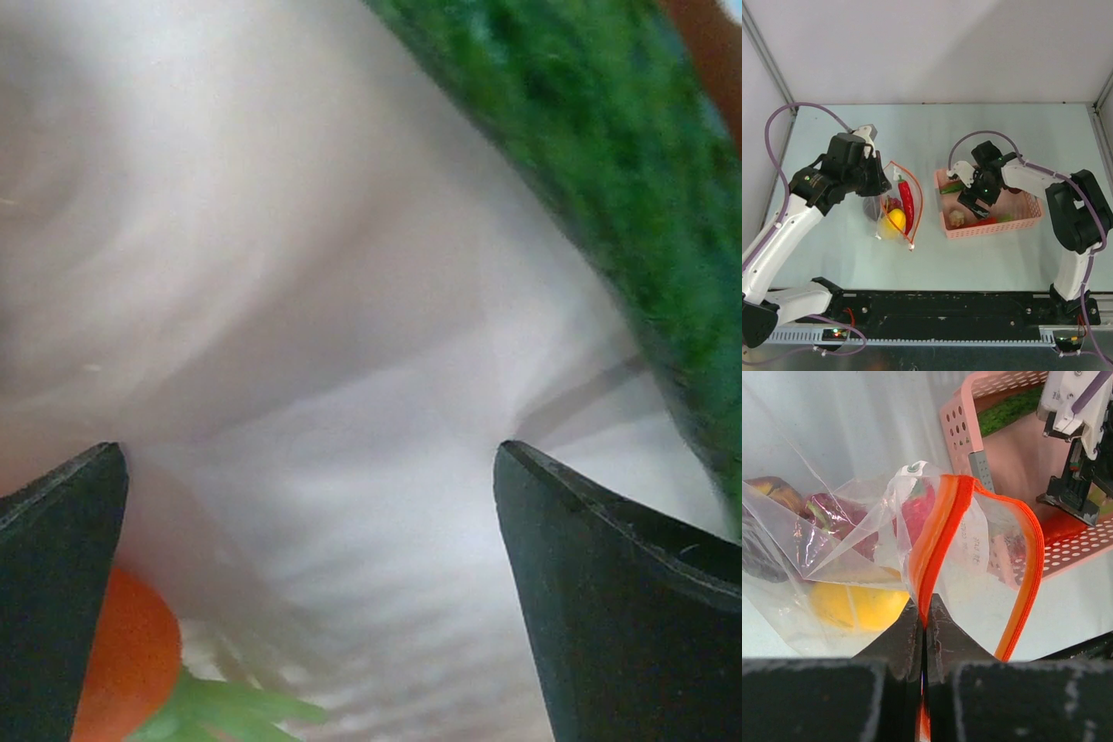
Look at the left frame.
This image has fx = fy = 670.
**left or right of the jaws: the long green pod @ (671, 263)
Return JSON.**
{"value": "right"}

